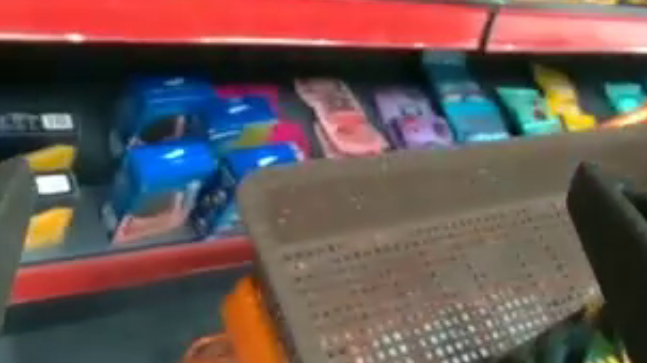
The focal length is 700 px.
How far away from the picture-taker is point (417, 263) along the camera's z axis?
0.627 m

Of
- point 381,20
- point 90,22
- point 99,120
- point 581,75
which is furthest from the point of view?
point 581,75

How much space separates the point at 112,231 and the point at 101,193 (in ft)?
0.176

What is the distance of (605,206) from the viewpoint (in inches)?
4.56

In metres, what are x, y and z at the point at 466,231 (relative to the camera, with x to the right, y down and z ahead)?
(0.131, 0.047, 0.679)

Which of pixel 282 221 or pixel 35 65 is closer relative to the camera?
pixel 282 221

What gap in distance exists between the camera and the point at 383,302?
1.930 feet

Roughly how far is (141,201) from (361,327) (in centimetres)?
29.3

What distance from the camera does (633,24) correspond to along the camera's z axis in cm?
81.7

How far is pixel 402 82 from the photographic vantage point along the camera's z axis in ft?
3.894

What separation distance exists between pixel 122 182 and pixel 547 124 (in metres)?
0.768

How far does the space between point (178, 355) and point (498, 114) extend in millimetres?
663

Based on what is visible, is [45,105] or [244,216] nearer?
[244,216]

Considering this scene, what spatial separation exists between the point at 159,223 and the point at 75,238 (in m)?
0.094

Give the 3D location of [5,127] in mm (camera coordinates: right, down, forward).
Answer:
(-322, -56, 694)

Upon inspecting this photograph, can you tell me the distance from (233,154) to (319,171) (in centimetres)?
27.3

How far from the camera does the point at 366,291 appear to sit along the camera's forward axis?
58.5 centimetres

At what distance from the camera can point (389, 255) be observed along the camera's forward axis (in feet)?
2.022

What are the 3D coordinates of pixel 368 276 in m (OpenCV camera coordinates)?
(0.035, 0.078, 0.592)

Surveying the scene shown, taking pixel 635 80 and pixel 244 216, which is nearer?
pixel 244 216

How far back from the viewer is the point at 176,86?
2.591 feet

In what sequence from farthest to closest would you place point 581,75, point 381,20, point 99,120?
point 581,75
point 99,120
point 381,20

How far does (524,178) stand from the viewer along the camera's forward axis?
71.3 centimetres
